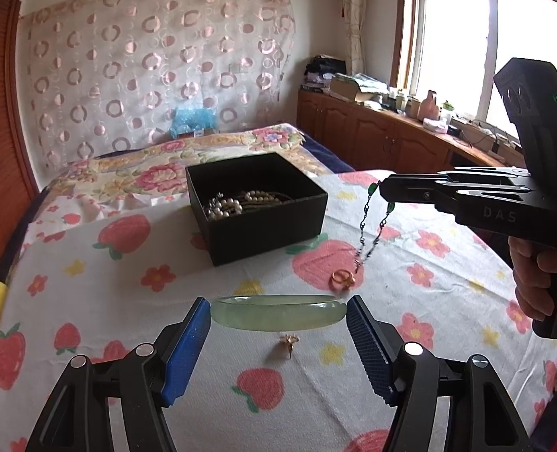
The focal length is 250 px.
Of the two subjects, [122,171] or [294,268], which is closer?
[294,268]

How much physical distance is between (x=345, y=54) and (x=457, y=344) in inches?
94.49

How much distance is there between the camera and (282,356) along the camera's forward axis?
0.17m

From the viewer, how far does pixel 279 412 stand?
5.24 inches

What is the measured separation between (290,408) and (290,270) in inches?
5.24

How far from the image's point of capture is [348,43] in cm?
165.4

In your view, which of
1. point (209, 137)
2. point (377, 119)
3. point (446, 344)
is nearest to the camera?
point (446, 344)

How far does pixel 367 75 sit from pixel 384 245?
213.6cm

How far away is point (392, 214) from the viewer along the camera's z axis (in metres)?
0.34

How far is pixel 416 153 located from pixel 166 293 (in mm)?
1456

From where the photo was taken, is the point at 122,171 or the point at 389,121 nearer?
the point at 122,171

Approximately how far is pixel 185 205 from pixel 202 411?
258 millimetres

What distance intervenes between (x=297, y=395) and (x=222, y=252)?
145 mm

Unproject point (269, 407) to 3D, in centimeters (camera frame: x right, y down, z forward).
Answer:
(-0.6, 12.4, 13.6)

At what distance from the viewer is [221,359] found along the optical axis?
0.537 ft

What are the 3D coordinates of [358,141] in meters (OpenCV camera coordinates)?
(0.573, -0.612, 1.652)

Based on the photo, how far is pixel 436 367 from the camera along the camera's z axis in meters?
0.06

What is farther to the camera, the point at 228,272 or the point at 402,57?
the point at 402,57

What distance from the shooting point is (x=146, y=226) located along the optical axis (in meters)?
0.28

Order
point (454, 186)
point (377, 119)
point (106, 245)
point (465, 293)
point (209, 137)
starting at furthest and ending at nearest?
point (377, 119)
point (209, 137)
point (106, 245)
point (465, 293)
point (454, 186)

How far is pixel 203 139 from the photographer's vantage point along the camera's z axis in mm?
1287

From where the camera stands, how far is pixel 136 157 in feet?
3.69

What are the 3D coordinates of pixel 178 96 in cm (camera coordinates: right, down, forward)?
(-81.2, -106.0, 169.9)
